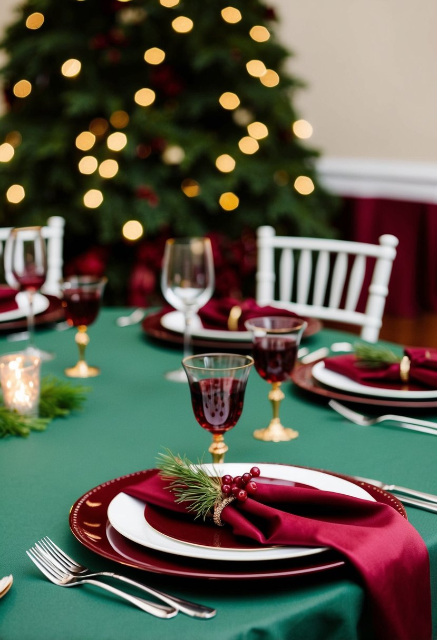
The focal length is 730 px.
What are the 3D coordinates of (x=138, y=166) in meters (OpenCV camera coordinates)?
(-0.33, -0.64, 3.04)

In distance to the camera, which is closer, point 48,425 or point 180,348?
point 48,425

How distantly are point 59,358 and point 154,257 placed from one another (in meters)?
1.74

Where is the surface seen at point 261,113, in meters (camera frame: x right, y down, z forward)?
(0.19, -0.91, 3.22)

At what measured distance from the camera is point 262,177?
3.06 m

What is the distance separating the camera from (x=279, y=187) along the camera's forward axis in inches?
124

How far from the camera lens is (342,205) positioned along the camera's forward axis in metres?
3.75

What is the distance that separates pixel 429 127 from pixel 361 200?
70 centimetres

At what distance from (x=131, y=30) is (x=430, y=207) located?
1696 millimetres

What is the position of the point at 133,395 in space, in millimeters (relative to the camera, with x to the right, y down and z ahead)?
(-132, 116, 1129)

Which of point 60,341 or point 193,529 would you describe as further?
point 60,341

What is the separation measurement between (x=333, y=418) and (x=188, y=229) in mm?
2124

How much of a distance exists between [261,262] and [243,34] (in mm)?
1580

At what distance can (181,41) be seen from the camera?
3021 mm

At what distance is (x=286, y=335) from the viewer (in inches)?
37.8

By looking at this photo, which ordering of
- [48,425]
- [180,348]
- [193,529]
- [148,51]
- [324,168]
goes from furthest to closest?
[324,168]
[148,51]
[180,348]
[48,425]
[193,529]

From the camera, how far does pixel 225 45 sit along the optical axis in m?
3.00

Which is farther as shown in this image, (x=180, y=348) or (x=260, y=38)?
(x=260, y=38)

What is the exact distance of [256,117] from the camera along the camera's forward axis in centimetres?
321

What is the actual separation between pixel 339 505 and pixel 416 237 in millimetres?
3310

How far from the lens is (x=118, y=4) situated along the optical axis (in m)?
2.95

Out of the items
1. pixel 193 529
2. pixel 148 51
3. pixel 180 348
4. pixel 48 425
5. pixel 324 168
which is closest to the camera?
pixel 193 529

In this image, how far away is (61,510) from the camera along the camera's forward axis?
746mm
